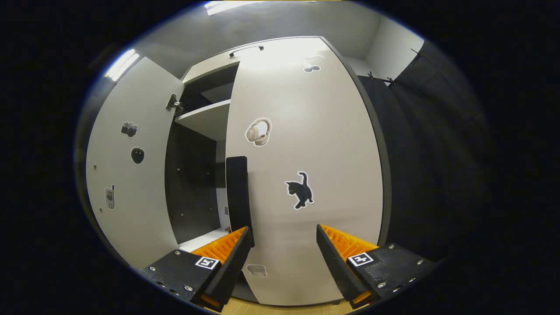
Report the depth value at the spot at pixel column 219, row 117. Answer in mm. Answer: roughly 404mm
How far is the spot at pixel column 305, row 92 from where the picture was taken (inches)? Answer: roughly 8.6in
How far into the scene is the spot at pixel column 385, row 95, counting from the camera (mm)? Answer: roughly 598mm
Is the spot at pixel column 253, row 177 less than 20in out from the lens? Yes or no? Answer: yes
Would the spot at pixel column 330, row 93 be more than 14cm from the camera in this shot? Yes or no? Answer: yes
